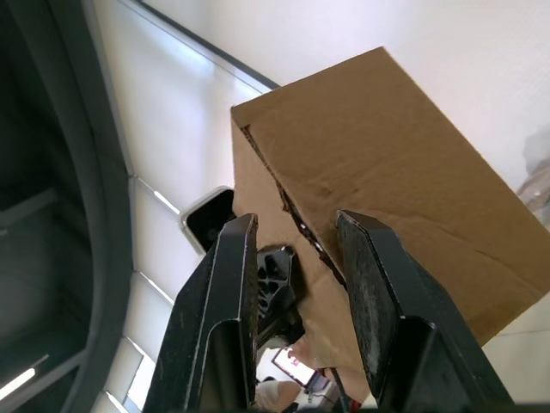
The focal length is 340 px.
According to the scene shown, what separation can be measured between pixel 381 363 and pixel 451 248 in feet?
0.166

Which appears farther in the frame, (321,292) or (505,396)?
(321,292)

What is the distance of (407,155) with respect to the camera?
11.8cm

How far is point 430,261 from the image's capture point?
3.87 inches

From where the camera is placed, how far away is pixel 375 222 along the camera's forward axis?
85 millimetres

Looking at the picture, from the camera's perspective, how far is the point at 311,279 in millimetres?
126

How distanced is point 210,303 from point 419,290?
1.58 inches

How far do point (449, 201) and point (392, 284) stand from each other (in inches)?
2.41

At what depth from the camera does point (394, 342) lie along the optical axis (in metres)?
0.062

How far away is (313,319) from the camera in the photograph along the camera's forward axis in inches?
5.43

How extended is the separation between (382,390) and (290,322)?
0.088 m

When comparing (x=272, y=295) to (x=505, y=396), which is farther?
(x=272, y=295)

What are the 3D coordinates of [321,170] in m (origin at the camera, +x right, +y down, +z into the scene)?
(0.016, -0.011, 0.112)

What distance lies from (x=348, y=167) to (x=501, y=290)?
0.189 ft

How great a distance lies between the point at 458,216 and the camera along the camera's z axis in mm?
109

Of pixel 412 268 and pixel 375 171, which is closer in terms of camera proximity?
pixel 412 268

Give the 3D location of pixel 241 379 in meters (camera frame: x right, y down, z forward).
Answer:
(-0.007, 0.034, 0.064)

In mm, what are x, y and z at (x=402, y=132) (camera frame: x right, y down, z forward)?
(47, -27, 124)

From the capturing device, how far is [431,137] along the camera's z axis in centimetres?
12.5

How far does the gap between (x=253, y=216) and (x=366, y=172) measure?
0.042 metres

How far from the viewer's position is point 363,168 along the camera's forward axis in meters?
0.113
